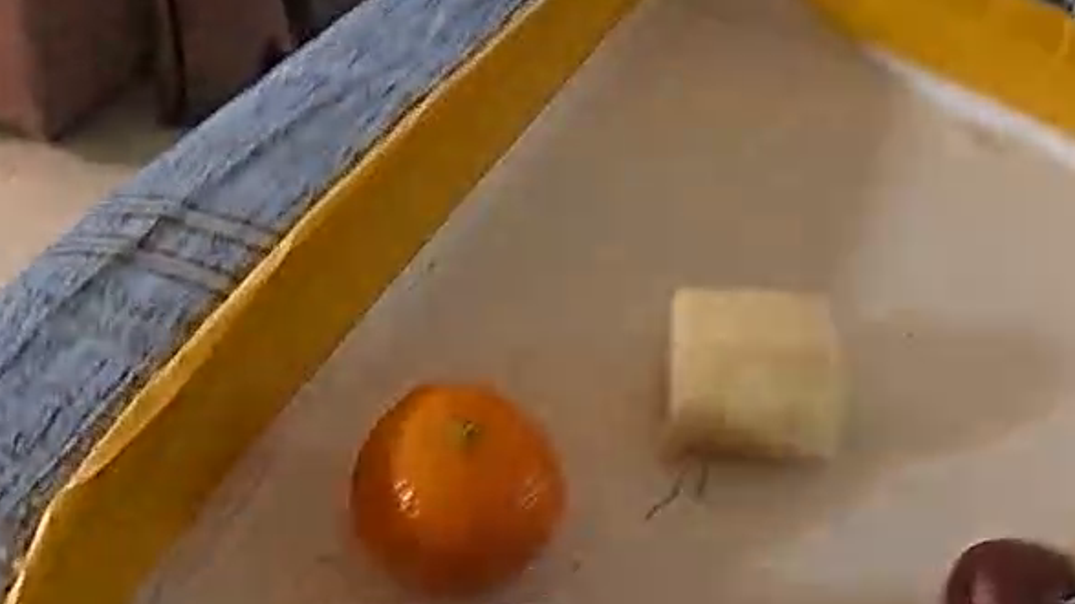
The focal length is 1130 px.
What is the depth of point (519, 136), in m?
0.267
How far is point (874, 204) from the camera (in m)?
0.284
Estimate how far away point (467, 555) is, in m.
0.180
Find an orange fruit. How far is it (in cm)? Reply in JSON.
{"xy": [458, 487], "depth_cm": 17.8}
